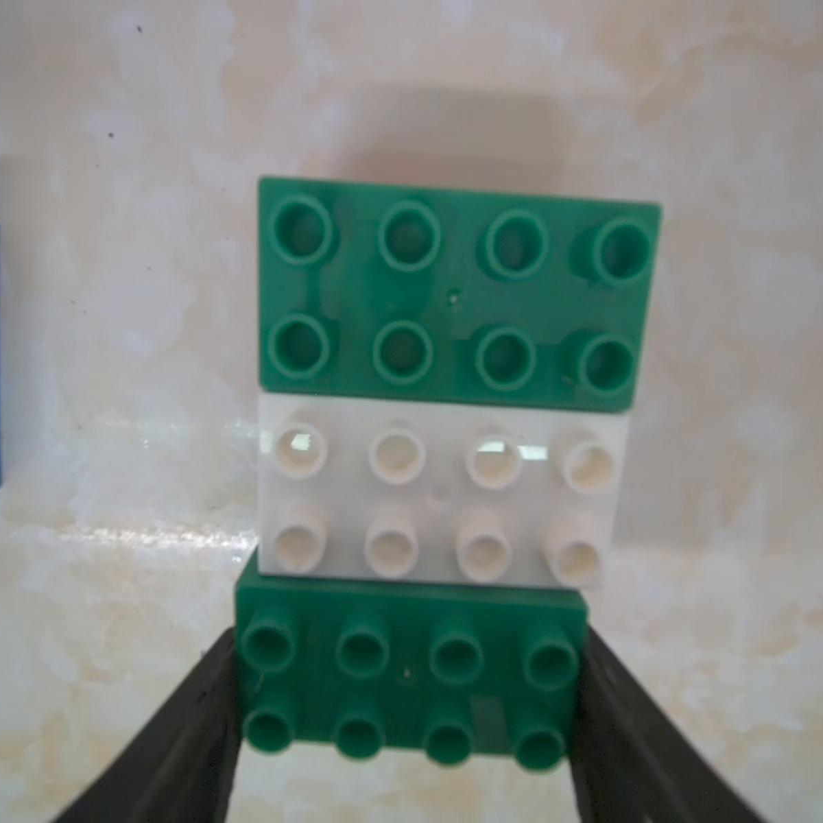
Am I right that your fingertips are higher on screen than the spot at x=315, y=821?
Yes.
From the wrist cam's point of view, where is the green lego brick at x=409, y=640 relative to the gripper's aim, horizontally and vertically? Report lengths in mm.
Right 0 mm / up 15 mm.
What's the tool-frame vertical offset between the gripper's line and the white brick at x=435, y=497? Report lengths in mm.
Up 38 mm.
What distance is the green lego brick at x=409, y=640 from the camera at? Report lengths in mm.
Approx. 82 mm.
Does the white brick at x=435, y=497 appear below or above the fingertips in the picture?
Above.
